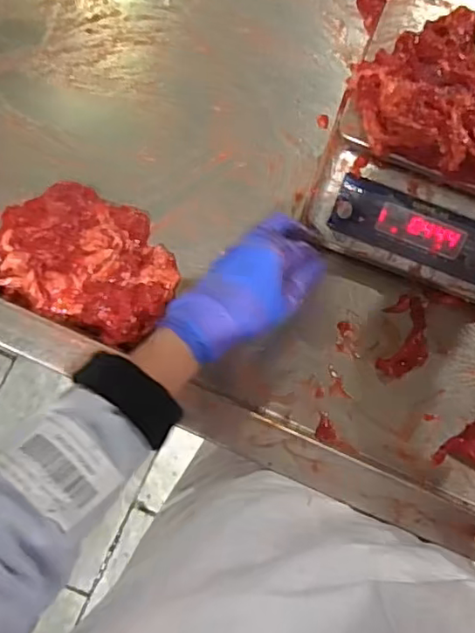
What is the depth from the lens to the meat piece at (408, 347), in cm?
58.4
